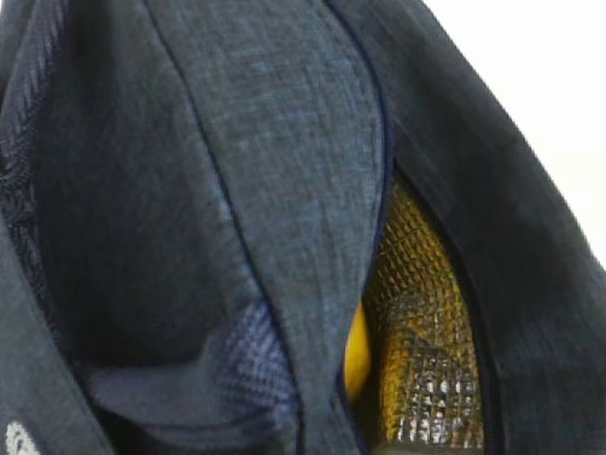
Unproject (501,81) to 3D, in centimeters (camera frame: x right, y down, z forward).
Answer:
(14.3, -10.6, 43.0)

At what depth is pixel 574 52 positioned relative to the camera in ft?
1.51

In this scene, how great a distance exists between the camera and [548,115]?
0.44m

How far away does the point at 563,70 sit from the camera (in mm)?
452

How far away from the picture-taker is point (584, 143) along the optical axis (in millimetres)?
441

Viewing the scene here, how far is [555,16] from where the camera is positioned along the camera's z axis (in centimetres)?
46.4

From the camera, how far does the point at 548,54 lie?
0.45 m

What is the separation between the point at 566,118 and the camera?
0.44 metres

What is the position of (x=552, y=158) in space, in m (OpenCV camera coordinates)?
(0.177, -0.049, 0.428)

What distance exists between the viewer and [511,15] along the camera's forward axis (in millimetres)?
450

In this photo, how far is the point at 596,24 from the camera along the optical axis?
47.5cm
